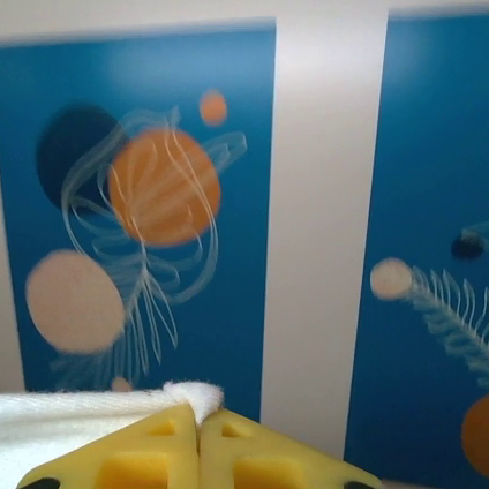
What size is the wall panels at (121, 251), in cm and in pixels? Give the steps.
Real size ≈ 51.8 cm
Endpoints: (117, 386), (130, 34)
Size in pixels = √((130 − 117)² + (386 − 34)²) = 352 px
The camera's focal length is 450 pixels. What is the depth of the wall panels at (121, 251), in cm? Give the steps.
Depth = focal length × real size ÷ size in pixels = 450 × 51.8 ÷ 352 = 66.2 cm
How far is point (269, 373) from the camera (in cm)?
65.7
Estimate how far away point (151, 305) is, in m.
0.679
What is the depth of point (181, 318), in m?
0.672
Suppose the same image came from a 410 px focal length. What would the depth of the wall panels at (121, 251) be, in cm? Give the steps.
Depth = focal length × real size ÷ size in pixels = 410 × 51.8 ÷ 352 = 60.3 cm
